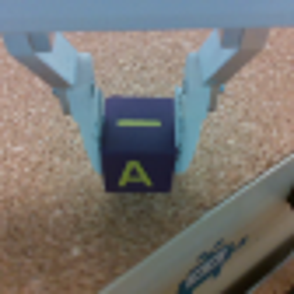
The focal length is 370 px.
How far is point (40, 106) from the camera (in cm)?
26.4
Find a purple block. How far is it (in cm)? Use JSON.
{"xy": [138, 148], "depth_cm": 18.1}
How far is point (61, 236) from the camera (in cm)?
19.8
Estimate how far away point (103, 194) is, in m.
0.215
